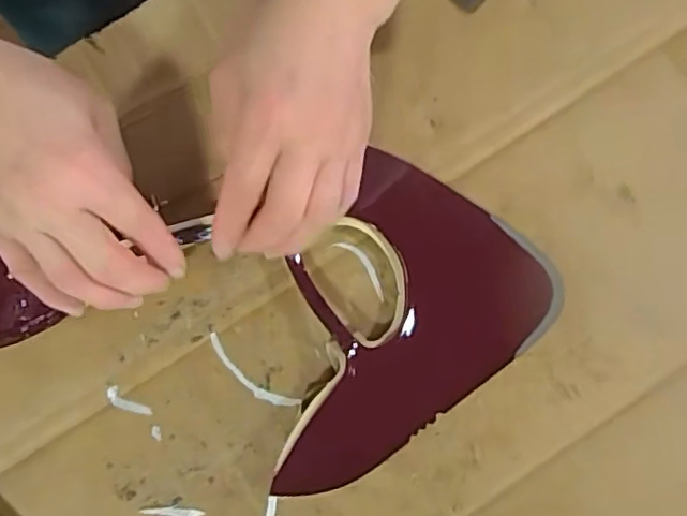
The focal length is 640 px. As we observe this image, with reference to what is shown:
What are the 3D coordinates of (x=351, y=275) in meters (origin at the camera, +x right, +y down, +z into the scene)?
(0.004, 0.010, 0.377)

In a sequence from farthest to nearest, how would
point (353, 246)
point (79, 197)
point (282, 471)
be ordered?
point (353, 246) → point (282, 471) → point (79, 197)

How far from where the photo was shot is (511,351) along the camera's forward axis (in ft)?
1.192

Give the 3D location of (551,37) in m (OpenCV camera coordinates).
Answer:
(0.128, -0.137, 0.404)

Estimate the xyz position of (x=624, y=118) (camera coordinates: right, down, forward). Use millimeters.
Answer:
(168, -84, 395)

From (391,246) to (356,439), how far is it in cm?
10.8

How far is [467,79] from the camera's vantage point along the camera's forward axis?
392mm

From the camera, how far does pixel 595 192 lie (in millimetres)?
386

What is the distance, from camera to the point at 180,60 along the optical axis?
37.4 cm

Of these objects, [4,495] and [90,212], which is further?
[4,495]

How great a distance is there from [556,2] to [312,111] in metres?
0.205

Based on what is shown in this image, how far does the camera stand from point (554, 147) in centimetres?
39.2

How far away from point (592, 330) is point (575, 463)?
0.074 m

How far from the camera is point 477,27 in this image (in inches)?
15.54

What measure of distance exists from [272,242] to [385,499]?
157 mm

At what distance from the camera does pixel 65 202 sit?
0.920 ft

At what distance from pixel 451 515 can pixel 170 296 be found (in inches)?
7.79

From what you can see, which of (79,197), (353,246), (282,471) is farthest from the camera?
(353,246)

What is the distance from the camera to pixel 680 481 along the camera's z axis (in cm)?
36.4

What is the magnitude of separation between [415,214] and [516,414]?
0.412 ft

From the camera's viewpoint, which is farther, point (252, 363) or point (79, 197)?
point (252, 363)

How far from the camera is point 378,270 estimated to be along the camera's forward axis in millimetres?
377

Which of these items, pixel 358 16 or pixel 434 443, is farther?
pixel 434 443
